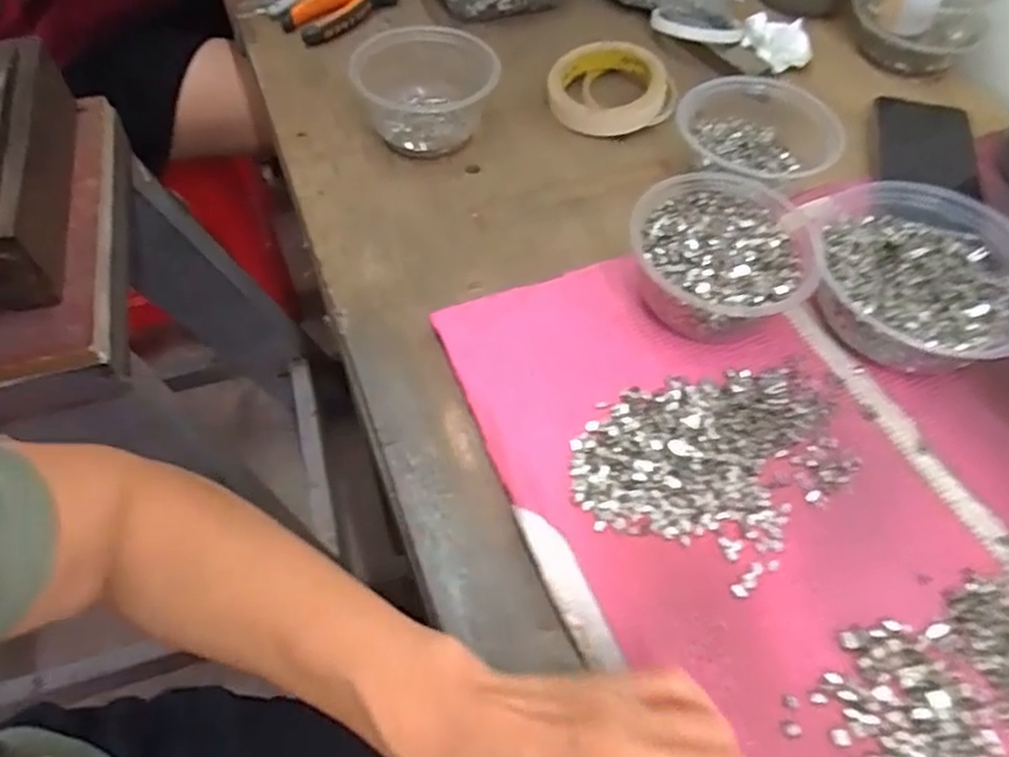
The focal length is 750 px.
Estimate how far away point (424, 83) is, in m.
0.580
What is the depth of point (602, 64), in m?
0.633
